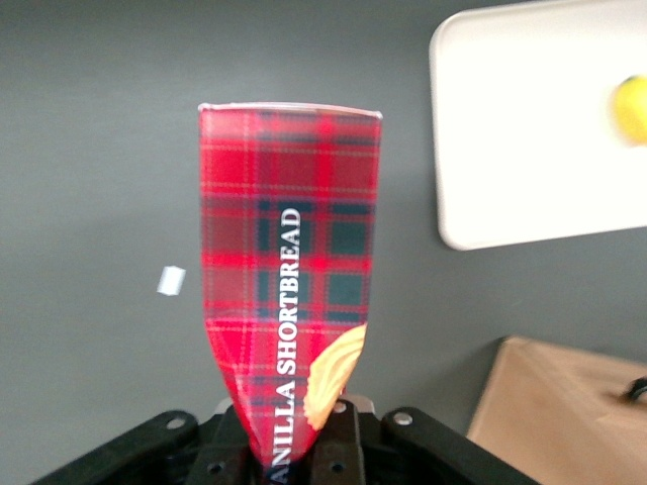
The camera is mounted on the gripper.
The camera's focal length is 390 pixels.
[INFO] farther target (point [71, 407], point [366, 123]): point [71, 407]
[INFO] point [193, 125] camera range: 44.3 cm
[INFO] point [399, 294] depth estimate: 50.4 cm
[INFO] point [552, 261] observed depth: 50.0 cm
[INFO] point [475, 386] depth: 54.3 cm
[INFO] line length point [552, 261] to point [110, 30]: 58.2 cm
